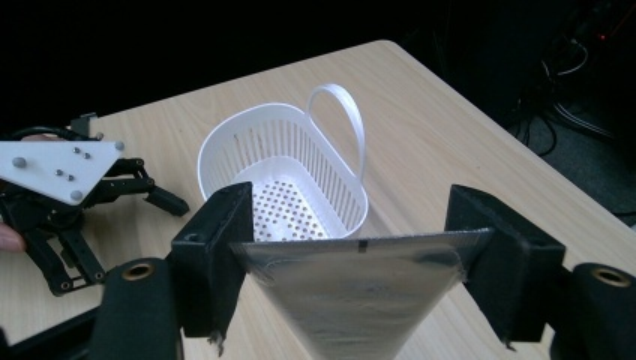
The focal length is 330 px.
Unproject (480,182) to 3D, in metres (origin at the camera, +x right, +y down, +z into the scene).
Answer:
(0.202, 0.003, 0.402)

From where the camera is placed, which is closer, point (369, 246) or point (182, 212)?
point (369, 246)

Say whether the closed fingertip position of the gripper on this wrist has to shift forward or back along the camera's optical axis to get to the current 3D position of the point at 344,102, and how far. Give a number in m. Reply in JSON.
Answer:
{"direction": "forward", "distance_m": 0.125}

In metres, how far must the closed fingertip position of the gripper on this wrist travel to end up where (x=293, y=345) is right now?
0.219

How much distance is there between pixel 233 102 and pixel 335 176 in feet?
0.813

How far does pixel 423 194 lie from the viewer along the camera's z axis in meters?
0.387

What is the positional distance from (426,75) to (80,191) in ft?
1.640

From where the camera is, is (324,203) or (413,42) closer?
(324,203)

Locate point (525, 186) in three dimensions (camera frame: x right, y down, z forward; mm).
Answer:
(257, 9, 399)

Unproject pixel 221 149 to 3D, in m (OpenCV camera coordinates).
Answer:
(-0.091, -0.029, 0.308)

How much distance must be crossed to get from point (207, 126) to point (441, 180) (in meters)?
0.313

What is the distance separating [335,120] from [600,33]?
1.550 metres

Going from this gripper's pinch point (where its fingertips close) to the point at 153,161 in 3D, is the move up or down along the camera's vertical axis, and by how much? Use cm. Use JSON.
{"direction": "up", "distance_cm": 2.9}

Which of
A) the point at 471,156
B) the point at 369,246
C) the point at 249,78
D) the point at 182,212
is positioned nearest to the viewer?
the point at 369,246

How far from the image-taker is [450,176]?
0.406 m

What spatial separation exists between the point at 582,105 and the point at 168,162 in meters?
1.950

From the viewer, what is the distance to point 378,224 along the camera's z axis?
0.359 metres

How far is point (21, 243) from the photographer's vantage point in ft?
0.784

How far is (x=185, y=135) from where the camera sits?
43.0cm

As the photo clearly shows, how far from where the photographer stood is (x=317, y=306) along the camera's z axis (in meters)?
0.080

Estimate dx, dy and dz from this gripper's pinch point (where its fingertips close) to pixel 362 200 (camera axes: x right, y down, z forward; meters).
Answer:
(0.026, 0.010, 0.146)

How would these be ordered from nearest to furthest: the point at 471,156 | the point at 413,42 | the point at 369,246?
1. the point at 369,246
2. the point at 471,156
3. the point at 413,42

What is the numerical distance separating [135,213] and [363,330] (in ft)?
1.121

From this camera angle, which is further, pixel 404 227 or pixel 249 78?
pixel 249 78

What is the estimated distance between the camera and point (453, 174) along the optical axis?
408 mm

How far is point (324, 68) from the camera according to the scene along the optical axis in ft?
1.764

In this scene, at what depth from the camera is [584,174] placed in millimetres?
1370
